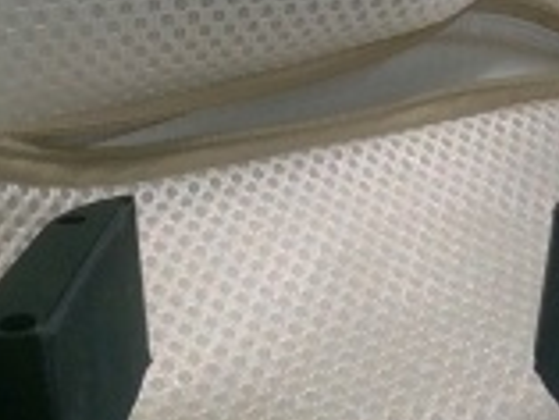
Operator: What's the extra depth of the tan zipper at [286, 133] beyond the spot at pixel [1, 215]?
Robot: It's 37 millimeters deeper.
Operator: In the actual world, the tan zipper at [286, 133] is how far from the spot at pixel [475, 347]?
Robot: It's about 59 millimeters.
Operator: distance camera the spot at pixel [290, 290]
Robot: Close to 144 millimeters.
Operator: Who's farther from the camera here, the spot at pixel [236, 119] or the spot at pixel [475, 347]?
Robot: The spot at pixel [236, 119], by depth.
